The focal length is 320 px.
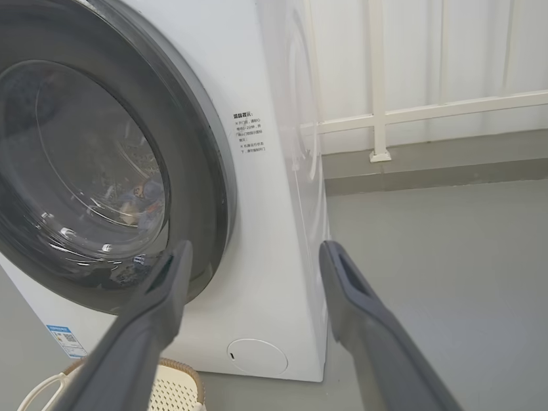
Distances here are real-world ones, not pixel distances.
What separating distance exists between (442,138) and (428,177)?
0.622 feet

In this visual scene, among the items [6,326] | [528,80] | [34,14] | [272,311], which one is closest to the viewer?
[34,14]

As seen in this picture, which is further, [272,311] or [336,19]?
[336,19]

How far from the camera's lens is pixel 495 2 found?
34.38 inches

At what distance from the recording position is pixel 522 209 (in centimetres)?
89.5

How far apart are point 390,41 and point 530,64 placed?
401 mm

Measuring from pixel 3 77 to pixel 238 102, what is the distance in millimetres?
305

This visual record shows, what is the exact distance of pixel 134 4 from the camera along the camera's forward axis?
0.295m

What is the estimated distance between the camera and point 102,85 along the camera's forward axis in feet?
1.066

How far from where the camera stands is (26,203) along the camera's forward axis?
1.516 ft

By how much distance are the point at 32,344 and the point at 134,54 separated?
82.2 centimetres

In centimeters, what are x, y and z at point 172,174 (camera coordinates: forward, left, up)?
(34.3, 11.2, 3.4)

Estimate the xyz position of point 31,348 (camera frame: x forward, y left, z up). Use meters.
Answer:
(0.726, 0.593, -0.353)

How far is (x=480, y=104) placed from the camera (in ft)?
3.271

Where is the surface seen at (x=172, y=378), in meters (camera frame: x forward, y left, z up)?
(0.479, 0.155, -0.264)

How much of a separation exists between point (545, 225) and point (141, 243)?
0.927m

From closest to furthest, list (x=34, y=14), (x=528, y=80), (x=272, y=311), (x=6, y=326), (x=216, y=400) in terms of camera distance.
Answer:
(x=34, y=14)
(x=272, y=311)
(x=216, y=400)
(x=6, y=326)
(x=528, y=80)

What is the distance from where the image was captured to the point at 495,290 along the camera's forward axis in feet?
2.184

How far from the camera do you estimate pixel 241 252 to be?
0.420 m

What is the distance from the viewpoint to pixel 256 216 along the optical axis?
0.388 m

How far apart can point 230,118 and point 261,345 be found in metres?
0.351

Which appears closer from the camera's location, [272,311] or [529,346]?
[272,311]
